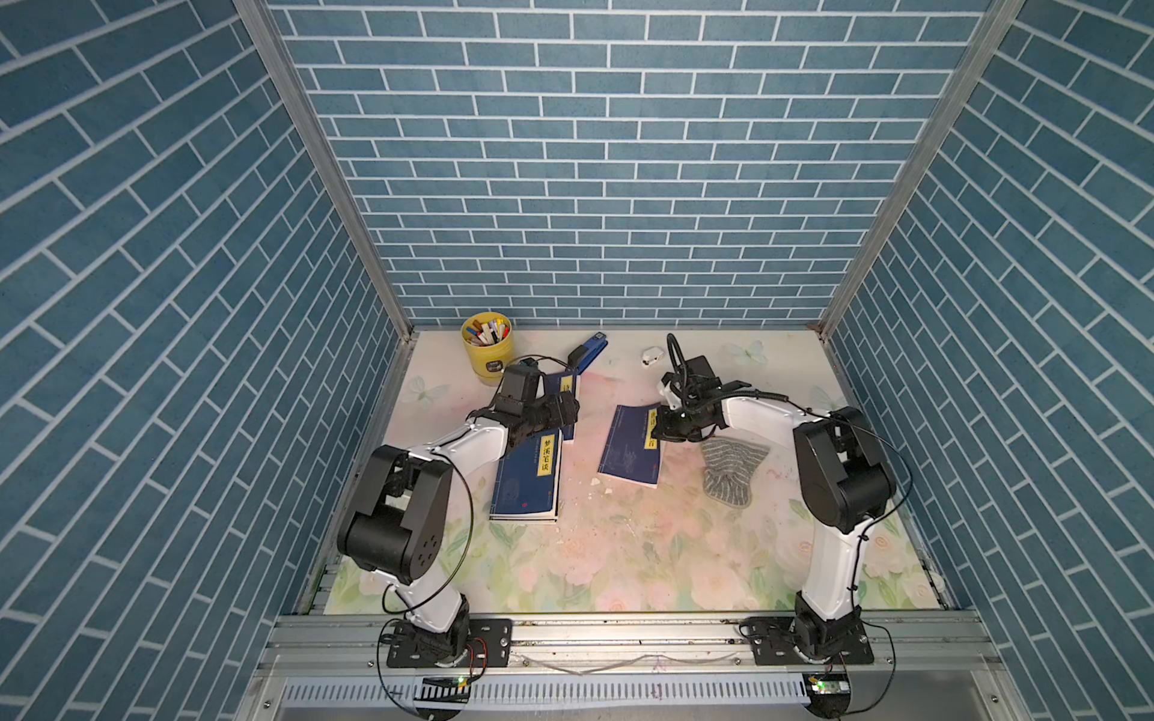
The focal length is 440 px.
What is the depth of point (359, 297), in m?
1.061
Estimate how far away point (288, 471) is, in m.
0.795
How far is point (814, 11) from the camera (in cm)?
71.8
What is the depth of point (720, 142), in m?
0.876
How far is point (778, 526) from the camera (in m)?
0.889
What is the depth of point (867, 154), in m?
0.905
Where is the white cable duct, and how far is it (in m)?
(726, 689), 0.716 m
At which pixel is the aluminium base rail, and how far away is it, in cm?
(650, 646), 76.8 cm
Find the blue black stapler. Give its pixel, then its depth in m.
(582, 356), 1.122 m
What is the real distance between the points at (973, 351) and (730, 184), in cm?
55.3
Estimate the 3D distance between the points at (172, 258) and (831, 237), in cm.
122.0
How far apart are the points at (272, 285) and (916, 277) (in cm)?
124.2
